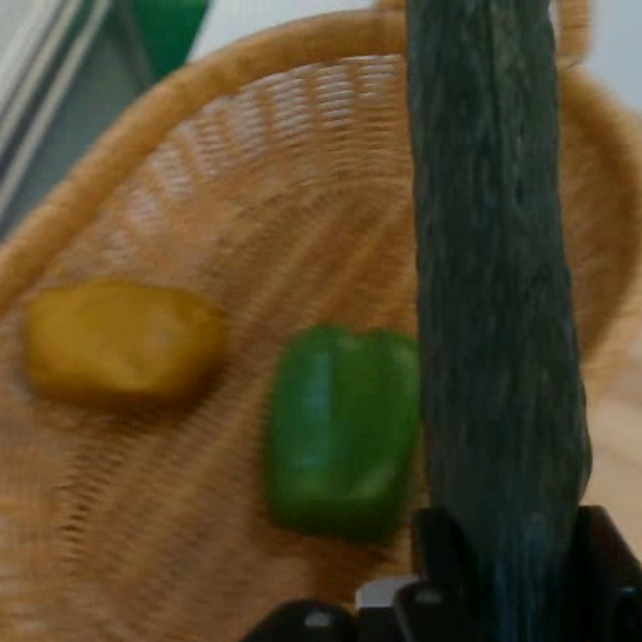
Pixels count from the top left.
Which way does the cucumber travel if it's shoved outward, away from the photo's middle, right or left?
Right.
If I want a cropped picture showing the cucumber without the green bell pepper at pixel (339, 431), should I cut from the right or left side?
Left.
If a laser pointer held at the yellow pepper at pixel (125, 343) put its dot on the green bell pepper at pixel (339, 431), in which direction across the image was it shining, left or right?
Right.
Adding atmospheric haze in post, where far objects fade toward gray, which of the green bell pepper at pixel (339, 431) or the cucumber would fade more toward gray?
The green bell pepper.
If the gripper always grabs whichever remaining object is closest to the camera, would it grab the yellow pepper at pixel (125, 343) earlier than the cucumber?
No.
